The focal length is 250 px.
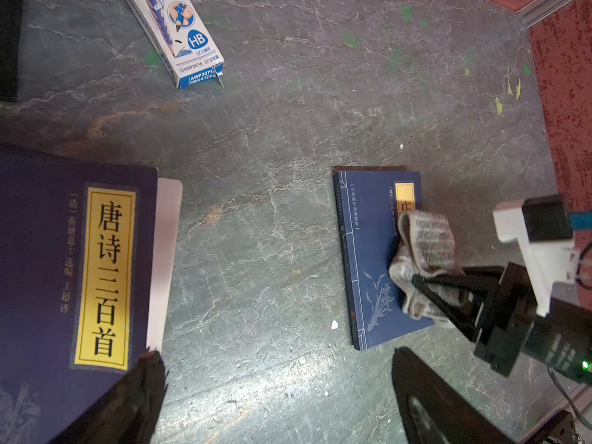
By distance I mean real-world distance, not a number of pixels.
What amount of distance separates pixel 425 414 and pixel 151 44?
30.1cm

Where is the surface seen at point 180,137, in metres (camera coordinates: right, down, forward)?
(-0.107, -0.072, 0.220)

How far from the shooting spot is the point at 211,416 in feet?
0.686

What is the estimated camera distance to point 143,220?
0.408ft

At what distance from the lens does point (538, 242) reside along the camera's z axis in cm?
22.7

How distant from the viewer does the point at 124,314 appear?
0.129 meters

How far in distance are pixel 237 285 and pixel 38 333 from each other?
0.135 meters

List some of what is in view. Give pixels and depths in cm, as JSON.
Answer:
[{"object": "pencil box", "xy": [187, 42], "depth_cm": 21.8}, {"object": "grey striped cloth", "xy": [426, 246], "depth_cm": 30.0}]

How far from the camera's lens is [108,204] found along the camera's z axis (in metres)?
0.127

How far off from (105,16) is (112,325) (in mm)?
238

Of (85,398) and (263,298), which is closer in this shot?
(85,398)

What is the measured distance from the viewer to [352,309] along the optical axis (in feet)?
0.914

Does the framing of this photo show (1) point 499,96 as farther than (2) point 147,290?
Yes

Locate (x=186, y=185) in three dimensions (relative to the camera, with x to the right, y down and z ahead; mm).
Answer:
(-100, -31, 219)

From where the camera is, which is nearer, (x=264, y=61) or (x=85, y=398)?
(x=85, y=398)

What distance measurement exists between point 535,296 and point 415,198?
0.147m

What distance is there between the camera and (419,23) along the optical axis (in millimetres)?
407

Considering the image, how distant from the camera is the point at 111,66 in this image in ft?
0.655
